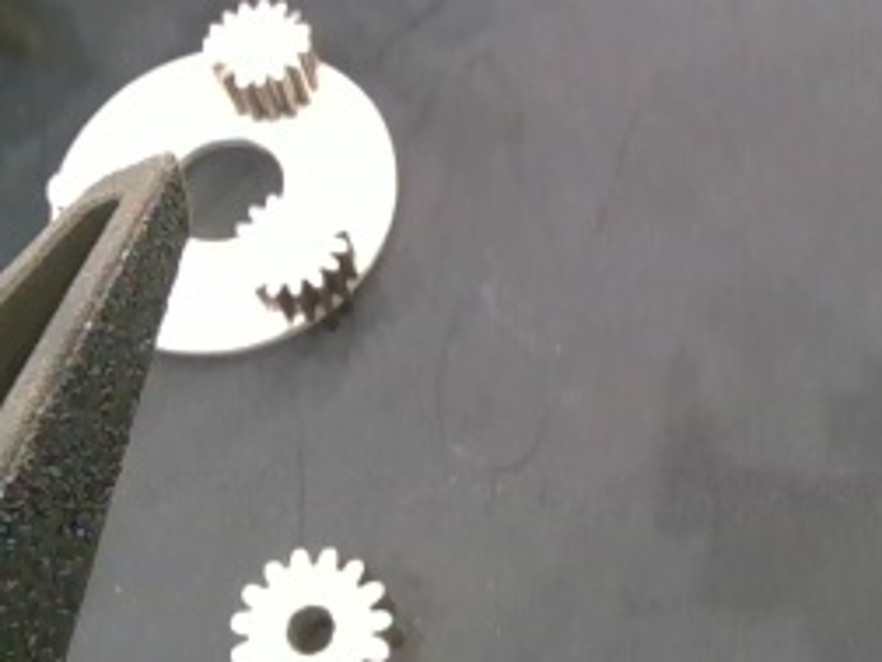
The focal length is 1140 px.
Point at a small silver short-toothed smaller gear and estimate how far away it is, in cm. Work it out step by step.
Location: (264, 57)
Opposite edges: (237, 7), (298, 109)
Size in the image = √((298 - 237)² + (109 - 7)²) = 119 px
True size ≈ 4.8 cm
Depth = focal length × true size / size in the image = 1140 × 4.8 / 119 = 46.0 cm
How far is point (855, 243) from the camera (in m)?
0.439
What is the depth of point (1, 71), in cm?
50.0
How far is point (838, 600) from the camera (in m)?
0.377
